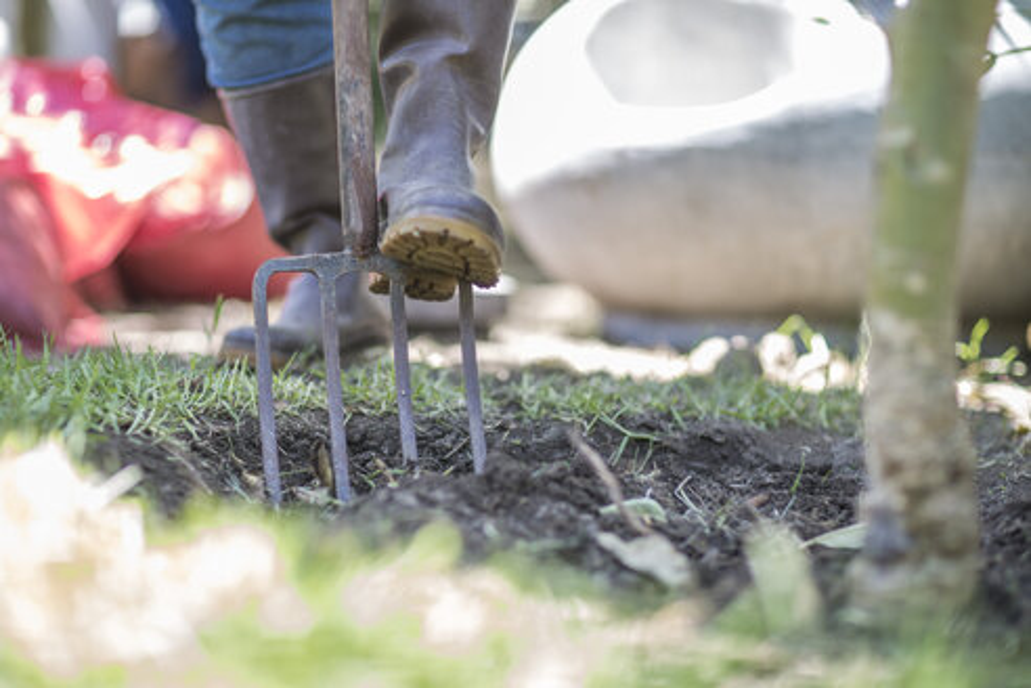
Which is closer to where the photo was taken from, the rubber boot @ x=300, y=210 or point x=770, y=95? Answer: Pretty sure it's the rubber boot @ x=300, y=210.
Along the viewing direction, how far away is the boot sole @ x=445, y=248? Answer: Its depth is about 4.7 ft.
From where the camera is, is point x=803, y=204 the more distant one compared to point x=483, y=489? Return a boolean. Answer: True
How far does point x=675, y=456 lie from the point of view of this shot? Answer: Estimated at 4.9 ft.
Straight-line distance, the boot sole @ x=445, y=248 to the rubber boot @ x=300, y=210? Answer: About 1.5 ft.
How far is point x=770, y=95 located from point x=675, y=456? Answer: Just about 3.4 ft.
